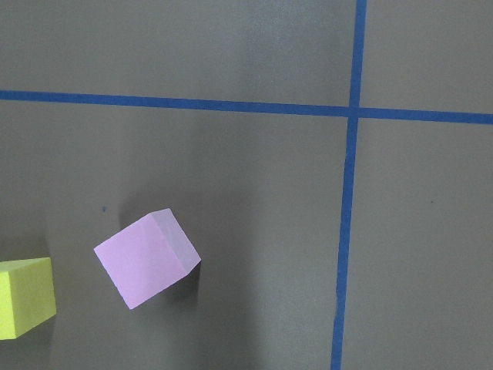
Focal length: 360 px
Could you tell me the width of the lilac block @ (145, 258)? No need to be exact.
8 cm, roughly.
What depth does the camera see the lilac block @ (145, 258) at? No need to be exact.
I'd say 31 cm.
